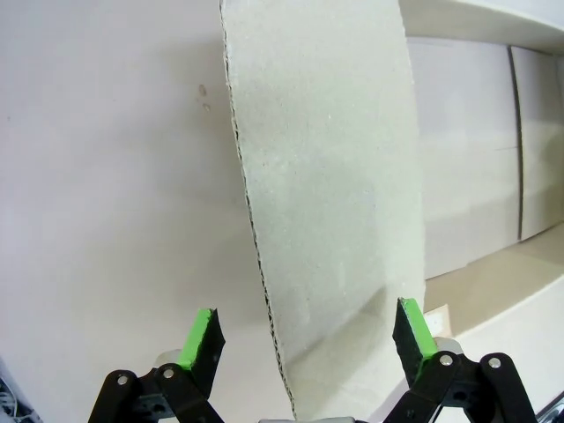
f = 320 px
Query: Which is at less depth: pixel (172, 322) or pixel (340, 128)?
Result: Pixel (340, 128)
Query: Distance between pixel (340, 128) and pixel (352, 211) please
Answer in centimeters.
Result: 3.5 centimeters
Query: Could you estimate how far pixel (29, 133) is from the camera in centimeters?
Result: 21.8 centimeters
Query: Of pixel (441, 382) and pixel (403, 122), which is a longer way from the camera?
Result: Pixel (403, 122)
Query: Along the viewing direction, how far away is pixel (352, 211) in centimeters?
Result: 13.4 centimeters
